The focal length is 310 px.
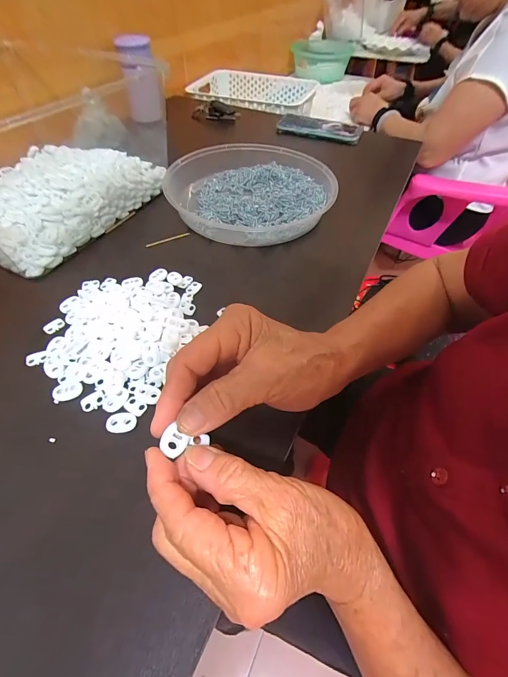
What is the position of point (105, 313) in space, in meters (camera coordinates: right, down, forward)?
(-0.146, -0.025, 0.300)

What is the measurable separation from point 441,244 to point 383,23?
157.6 centimetres

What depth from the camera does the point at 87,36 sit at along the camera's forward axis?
51.9 centimetres

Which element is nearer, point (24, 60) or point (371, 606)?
point (371, 606)

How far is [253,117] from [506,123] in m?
0.60

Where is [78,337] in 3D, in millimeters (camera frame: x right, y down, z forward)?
(-162, -1, 283)

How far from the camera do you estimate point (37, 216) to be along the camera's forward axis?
1.168 feet

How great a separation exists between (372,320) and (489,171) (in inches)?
35.80

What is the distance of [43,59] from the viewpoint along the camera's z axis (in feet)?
1.62

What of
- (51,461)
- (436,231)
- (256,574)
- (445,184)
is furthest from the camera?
(436,231)

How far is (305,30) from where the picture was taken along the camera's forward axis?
153.3cm

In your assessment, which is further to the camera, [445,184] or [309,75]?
[309,75]

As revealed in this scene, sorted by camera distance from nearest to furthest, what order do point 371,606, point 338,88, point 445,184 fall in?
point 371,606, point 445,184, point 338,88

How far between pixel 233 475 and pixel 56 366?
0.20 m

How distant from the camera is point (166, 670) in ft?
0.52

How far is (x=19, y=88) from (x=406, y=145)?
70.0 centimetres

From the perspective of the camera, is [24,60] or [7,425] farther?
[24,60]

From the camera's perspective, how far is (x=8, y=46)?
46.7 cm

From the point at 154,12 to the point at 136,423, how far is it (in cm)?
110.1

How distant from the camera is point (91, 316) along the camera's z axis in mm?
299

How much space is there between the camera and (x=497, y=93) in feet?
2.24

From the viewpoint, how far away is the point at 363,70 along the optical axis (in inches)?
51.10

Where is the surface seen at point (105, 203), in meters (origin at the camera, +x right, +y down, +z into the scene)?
(-0.184, -0.168, 0.380)
